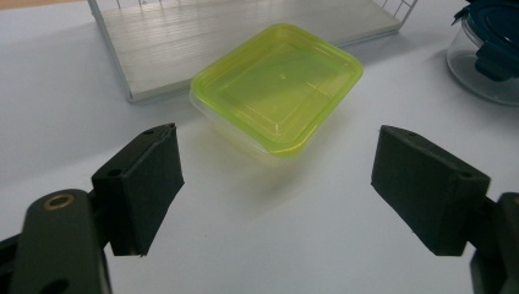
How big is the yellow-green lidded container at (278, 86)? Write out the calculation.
True span ≈ 14.2 cm
Edges: (228, 138), (311, 34)
Apparent span = √((311 - 228)² + (138 - 34)²) = 133 px
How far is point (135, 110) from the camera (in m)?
0.260
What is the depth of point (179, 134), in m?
0.251
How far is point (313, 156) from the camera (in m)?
0.256
